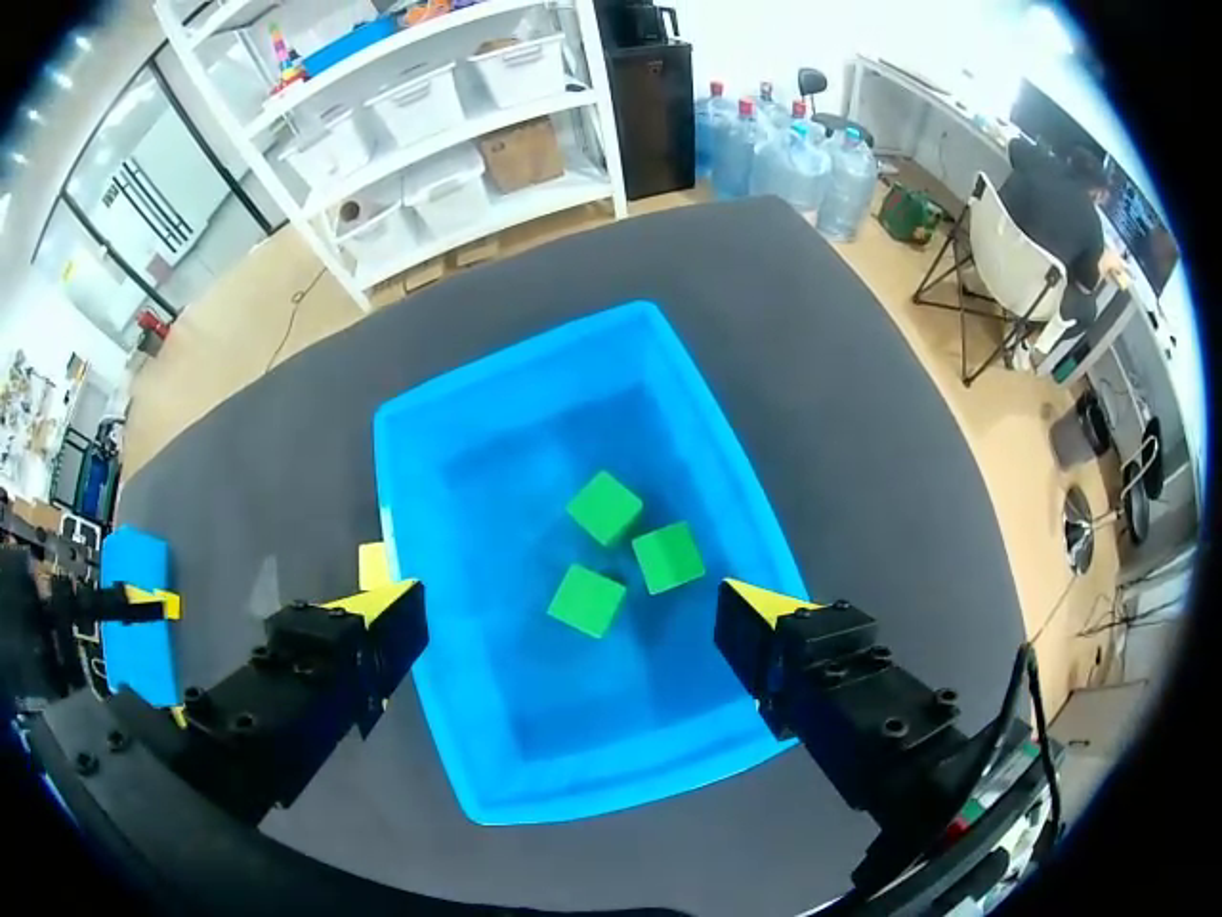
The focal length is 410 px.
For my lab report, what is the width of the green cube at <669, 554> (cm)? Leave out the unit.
2.8

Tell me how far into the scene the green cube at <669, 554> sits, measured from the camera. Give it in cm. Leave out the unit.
18.8

